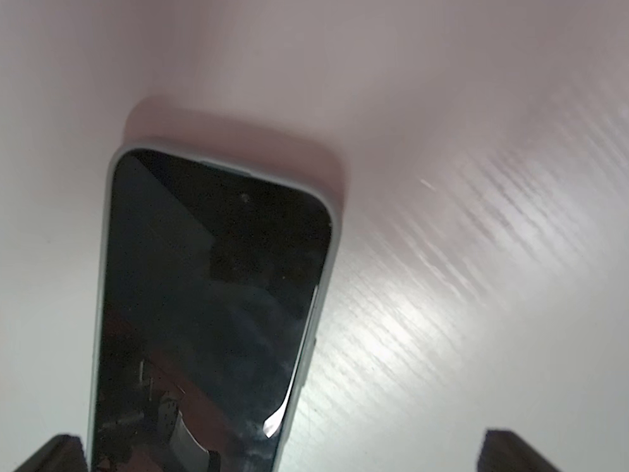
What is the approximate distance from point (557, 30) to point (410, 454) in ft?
0.443

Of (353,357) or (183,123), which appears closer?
(183,123)

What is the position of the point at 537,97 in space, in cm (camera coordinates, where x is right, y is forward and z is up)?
(6.0, 12.1, 3.5)

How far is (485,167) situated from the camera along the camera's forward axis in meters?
0.128

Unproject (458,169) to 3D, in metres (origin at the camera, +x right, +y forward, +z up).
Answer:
(0.041, 0.129, 0.019)

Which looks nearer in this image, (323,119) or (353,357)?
(323,119)

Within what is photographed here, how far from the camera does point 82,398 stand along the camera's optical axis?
0.166 metres

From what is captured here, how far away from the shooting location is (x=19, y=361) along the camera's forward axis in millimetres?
163

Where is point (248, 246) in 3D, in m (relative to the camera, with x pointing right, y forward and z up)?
(-0.021, 0.131, -0.003)

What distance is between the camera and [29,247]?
147mm

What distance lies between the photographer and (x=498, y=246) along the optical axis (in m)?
0.135

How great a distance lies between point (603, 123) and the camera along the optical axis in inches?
4.81

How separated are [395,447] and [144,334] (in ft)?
0.320

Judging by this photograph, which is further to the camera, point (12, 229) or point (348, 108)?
point (12, 229)

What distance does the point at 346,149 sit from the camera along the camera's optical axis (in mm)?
129

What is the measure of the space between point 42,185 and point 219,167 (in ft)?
0.224

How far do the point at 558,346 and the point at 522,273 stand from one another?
2.7 centimetres

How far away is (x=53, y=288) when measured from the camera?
0.152m

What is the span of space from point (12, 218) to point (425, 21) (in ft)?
0.492

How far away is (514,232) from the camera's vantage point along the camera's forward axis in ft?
0.437
